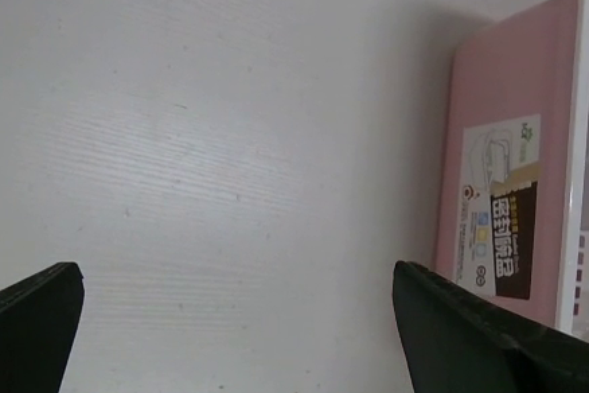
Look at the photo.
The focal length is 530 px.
By how much should the gripper move forward to bring its tips level with the labelled pink dish rack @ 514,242? (Unit: cm) -> 16.8 cm.
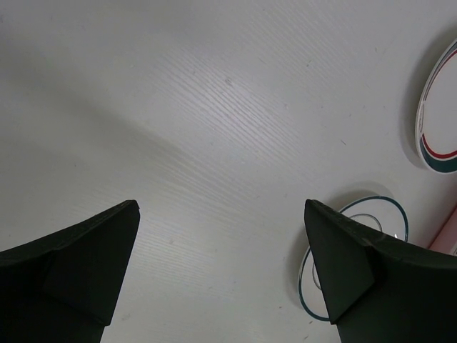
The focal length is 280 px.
By how much should the gripper move forward to bring its tips level with the plate @ 437,114? (Unit: cm) -> 19.2 cm.
